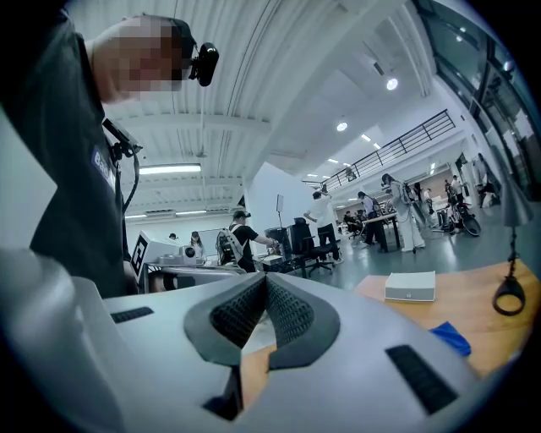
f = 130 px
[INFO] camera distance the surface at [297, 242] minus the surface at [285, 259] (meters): 0.9
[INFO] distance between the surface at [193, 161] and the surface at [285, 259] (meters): 2.4
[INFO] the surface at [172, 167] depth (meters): 1.7
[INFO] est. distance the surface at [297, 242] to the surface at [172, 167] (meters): 2.6
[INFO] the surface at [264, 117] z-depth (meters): 1.7
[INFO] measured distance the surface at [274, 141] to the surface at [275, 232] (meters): 2.0
